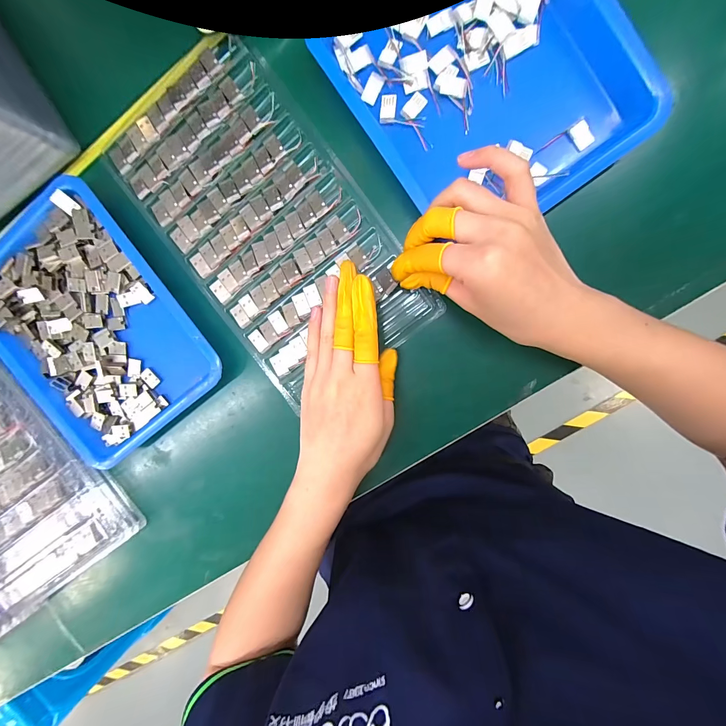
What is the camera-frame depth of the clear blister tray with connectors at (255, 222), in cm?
26.7
